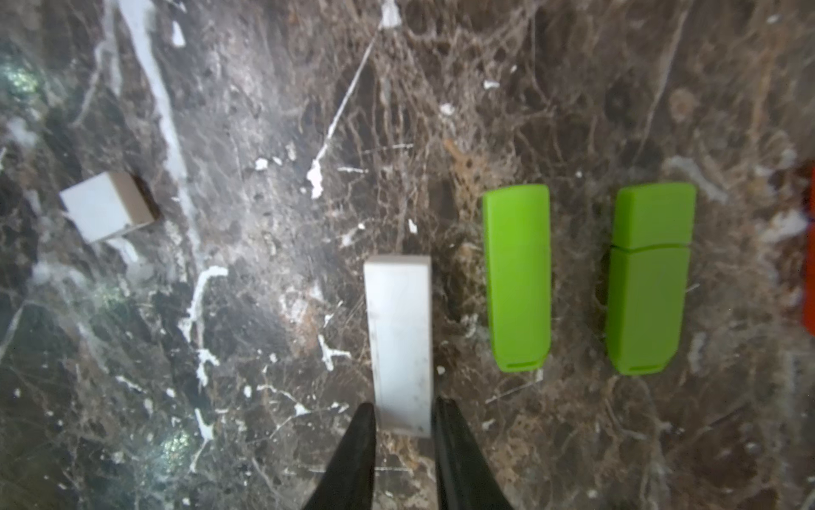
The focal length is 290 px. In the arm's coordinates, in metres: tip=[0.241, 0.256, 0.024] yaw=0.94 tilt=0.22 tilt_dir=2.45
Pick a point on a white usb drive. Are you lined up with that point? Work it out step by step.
White usb drive: at (399, 340)
Going straight down, the gripper lands at: (408, 416)
Offset right in the picture: about -0.003 m
Offset up in the picture: about 0.029 m
Picture right, in the arm's axes = (cos(yaw), sin(yaw)) = (cos(0.94), sin(0.94)) = (0.590, 0.808)
Picture up, in the arm's axes = (-sin(yaw), cos(yaw)) = (-0.808, 0.590)
Move = offset right * picture right + offset up * picture up = -0.003 * (0.590, 0.808) + 0.029 * (-0.808, 0.590) = (-0.025, 0.015) m
New position = tip + move = (0.241, 0.256) + (-0.025, 0.015) = (0.216, 0.271) m
Length of the move = sqrt((-0.025)^2 + 0.015^2) = 0.029 m
Lined up (within 0.02 m)? 0.029 >= 0.02, so no
